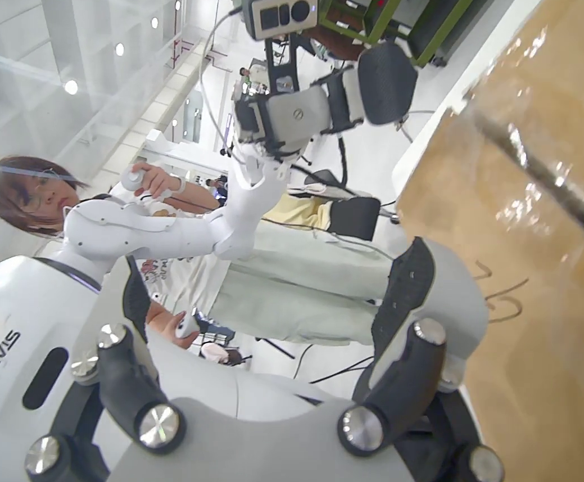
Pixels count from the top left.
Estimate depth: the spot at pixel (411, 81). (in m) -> About 0.203 m from the camera.
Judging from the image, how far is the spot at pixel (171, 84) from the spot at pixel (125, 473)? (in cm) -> Somewhere around 653.1 cm.
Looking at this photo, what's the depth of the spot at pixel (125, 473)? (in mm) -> The depth is 47 mm.
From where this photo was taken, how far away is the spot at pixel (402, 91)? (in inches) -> 8.0 in.
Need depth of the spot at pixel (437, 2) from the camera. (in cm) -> Around 124.9 cm.
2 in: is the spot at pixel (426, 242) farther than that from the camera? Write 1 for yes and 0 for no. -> 1
